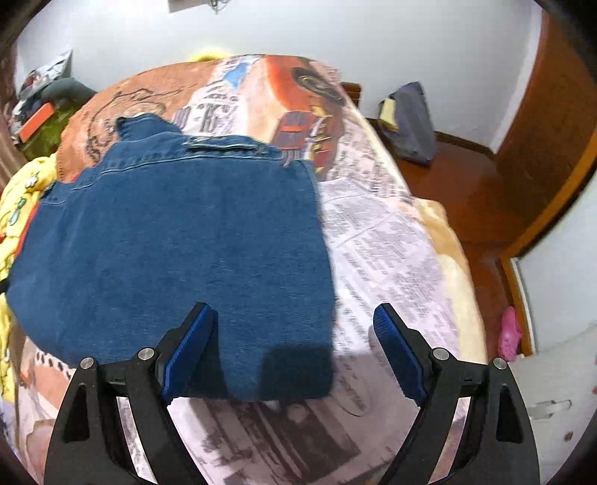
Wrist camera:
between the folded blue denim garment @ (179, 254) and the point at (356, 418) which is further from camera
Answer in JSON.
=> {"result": "folded blue denim garment @ (179, 254)"}
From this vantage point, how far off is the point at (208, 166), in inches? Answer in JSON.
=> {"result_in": 7.2}
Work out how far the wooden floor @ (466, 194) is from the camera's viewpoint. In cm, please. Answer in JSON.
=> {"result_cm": 100.5}
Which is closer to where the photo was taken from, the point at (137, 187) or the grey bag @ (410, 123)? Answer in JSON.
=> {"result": "point at (137, 187)"}
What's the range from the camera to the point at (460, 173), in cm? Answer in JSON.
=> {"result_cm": 110.0}
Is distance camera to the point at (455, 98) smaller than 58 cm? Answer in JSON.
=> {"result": false}
